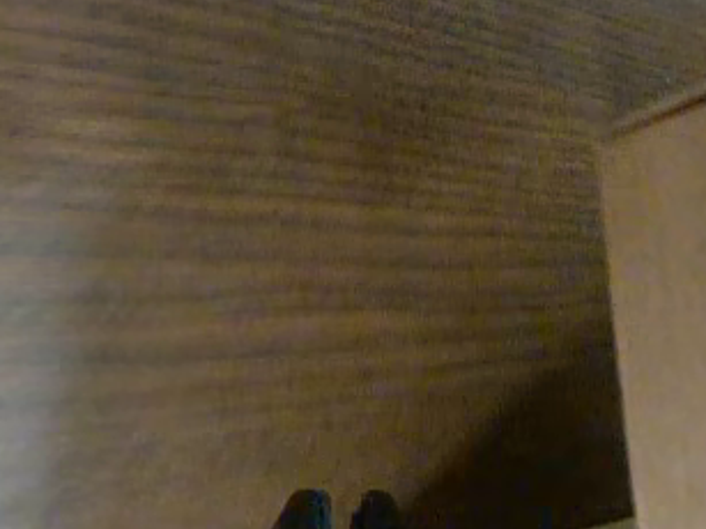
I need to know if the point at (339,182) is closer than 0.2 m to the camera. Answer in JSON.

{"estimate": true}

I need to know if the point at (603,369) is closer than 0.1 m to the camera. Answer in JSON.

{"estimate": false}

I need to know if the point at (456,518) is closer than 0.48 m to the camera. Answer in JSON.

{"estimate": true}

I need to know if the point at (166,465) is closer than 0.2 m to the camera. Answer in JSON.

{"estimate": true}

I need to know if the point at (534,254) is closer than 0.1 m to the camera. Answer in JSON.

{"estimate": false}

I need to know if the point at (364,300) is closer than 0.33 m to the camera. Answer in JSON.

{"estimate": true}

